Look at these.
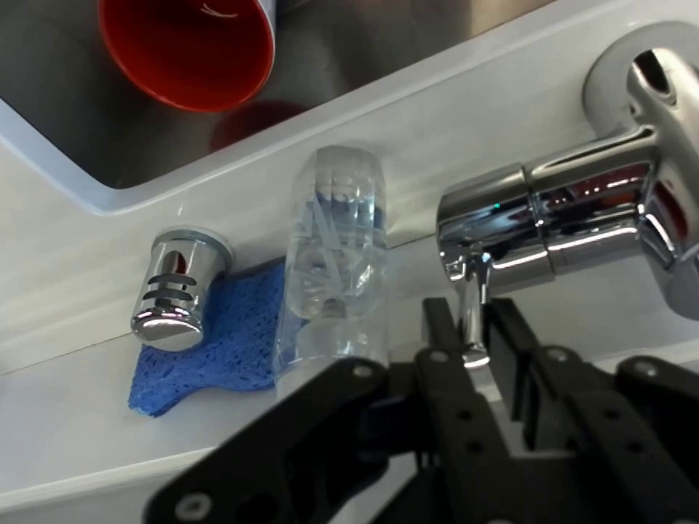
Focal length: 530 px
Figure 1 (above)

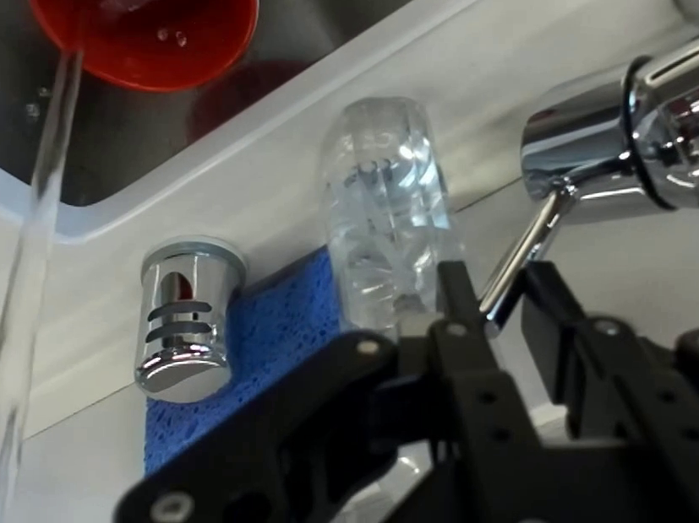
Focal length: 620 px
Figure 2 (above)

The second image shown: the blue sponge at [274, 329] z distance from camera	26.4 cm
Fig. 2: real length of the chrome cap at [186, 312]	6.7 cm
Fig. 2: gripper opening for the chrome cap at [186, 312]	3.5 cm
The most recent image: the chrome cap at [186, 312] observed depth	24.5 cm
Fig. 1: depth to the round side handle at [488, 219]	19.7 cm
